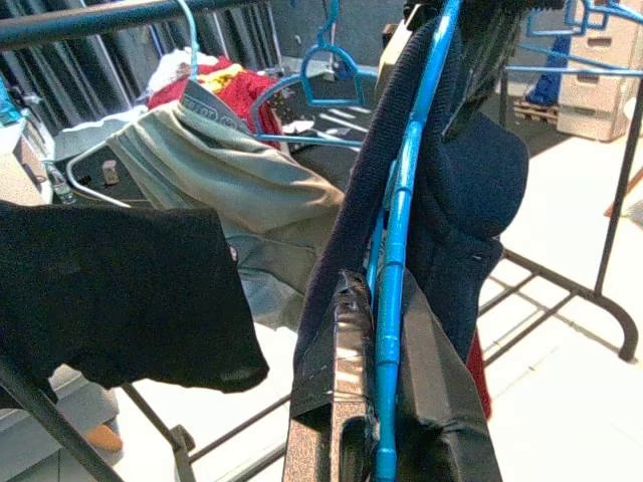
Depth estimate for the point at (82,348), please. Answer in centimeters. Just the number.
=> 33.2
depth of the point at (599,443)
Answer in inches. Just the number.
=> 28.4
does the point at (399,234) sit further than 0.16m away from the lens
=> No
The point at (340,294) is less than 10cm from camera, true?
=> Yes
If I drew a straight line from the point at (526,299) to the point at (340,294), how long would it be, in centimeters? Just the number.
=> 107.5
